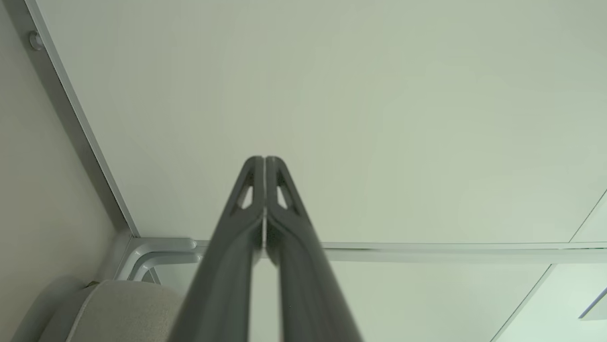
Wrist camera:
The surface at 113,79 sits 58 cm from the camera.
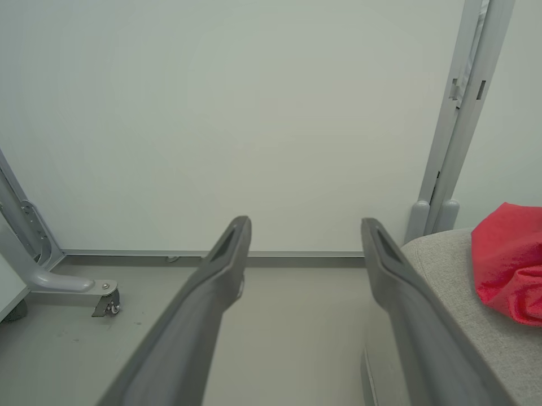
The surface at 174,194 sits 69 cm from the camera.
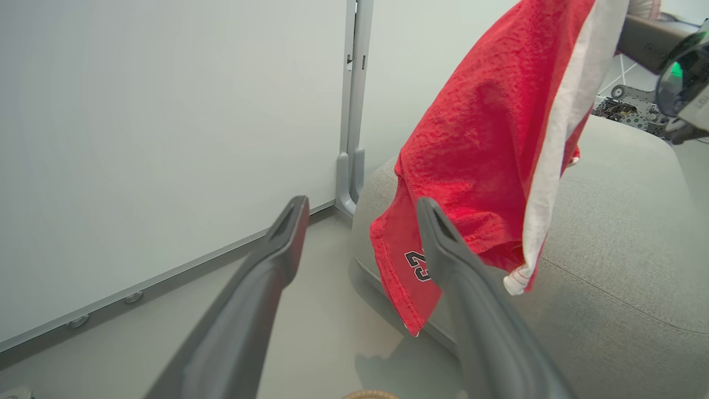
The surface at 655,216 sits 40 cm from the camera.
